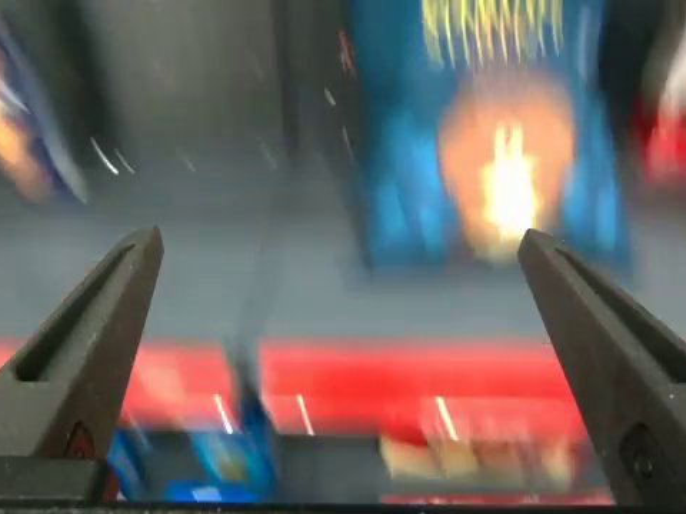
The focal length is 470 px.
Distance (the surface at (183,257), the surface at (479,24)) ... 26.1 centimeters
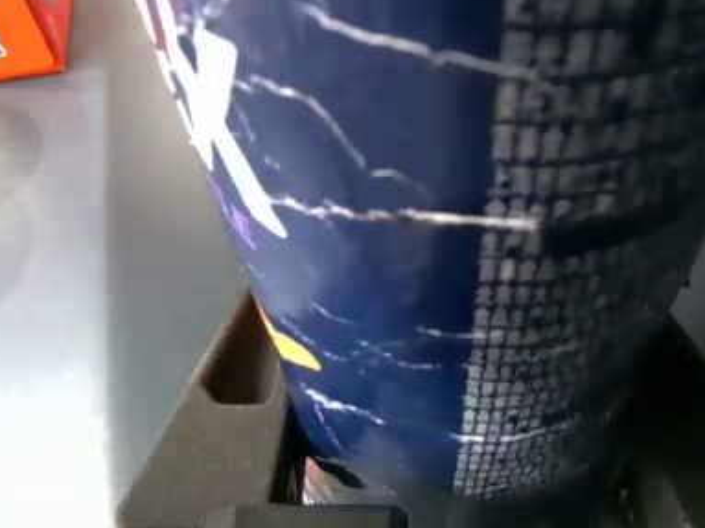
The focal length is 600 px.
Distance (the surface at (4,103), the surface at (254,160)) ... 27.4 centimeters
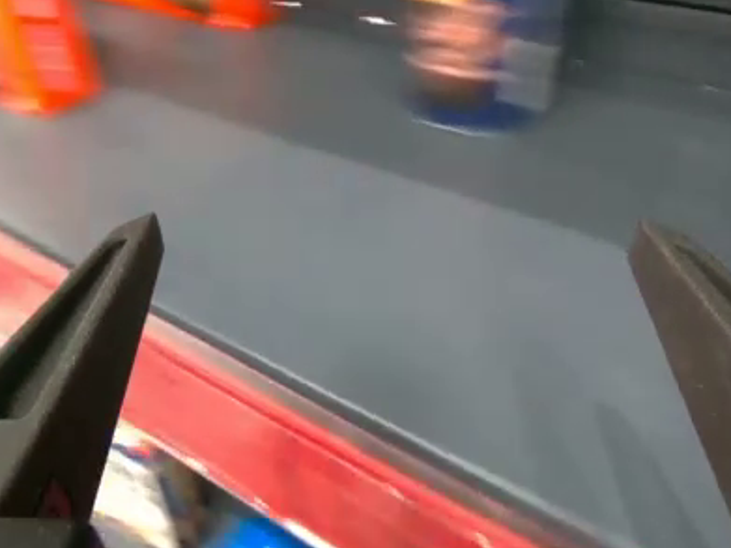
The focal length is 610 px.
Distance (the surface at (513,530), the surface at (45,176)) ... 27.3 centimeters
